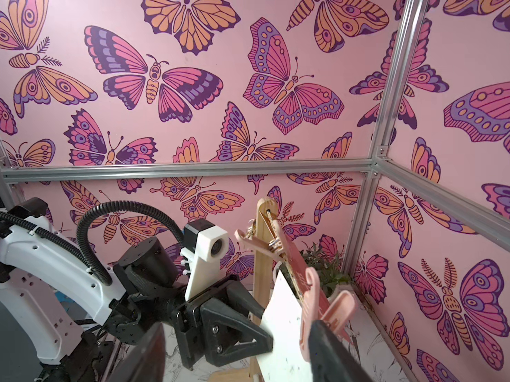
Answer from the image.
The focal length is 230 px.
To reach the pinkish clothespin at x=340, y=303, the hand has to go right.
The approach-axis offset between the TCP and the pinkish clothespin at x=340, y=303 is 5.2cm.
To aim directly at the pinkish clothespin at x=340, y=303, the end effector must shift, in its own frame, down.
